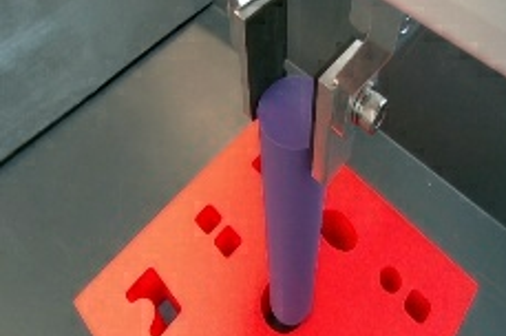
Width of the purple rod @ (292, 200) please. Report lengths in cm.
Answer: I'd put it at 2.6 centimeters.
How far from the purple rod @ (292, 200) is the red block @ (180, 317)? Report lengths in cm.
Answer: roughly 15.1 centimeters
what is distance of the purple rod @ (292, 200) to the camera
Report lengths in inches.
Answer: About 6.2 inches from the camera.
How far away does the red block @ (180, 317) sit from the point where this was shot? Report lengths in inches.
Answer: Looks like 10.4 inches.
